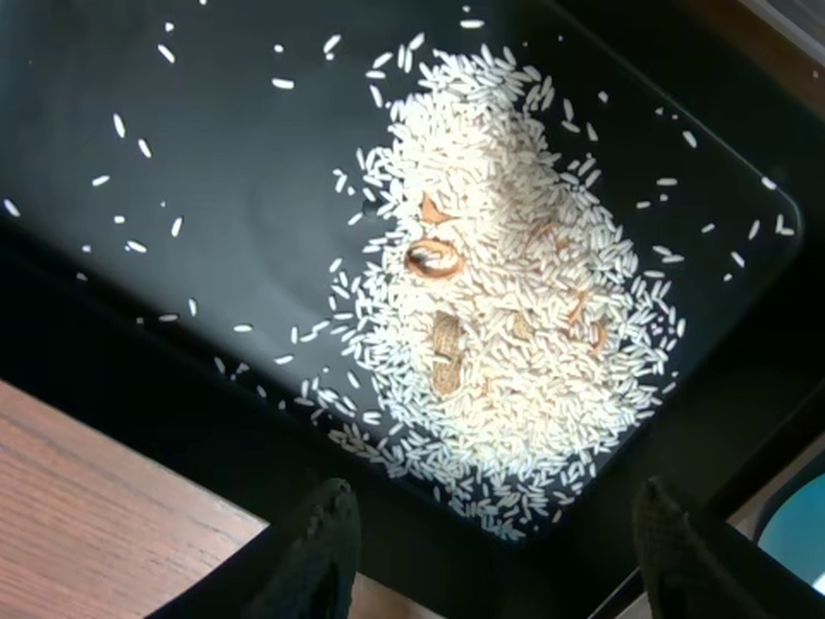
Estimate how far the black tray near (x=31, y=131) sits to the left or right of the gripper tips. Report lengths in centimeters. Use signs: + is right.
-14.5
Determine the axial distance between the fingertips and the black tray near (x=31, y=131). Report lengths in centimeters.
11.0
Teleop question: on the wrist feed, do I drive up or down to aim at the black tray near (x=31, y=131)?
up
